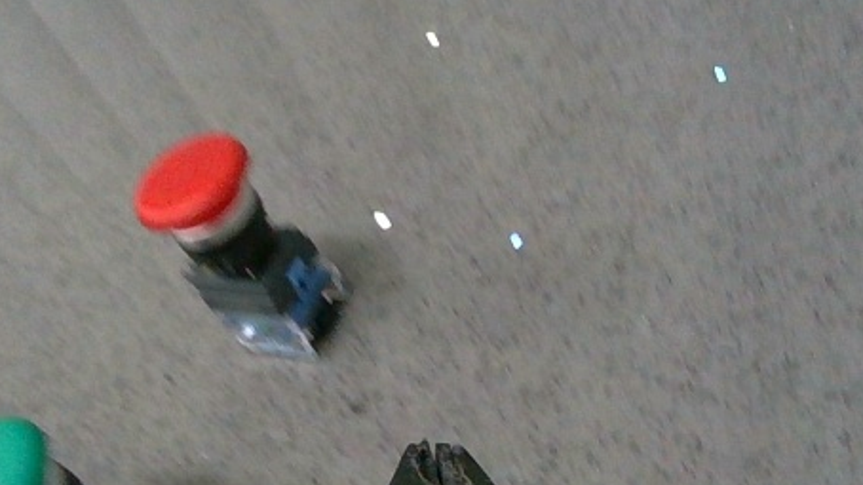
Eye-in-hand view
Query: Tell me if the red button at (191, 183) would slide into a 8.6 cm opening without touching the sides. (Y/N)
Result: Y
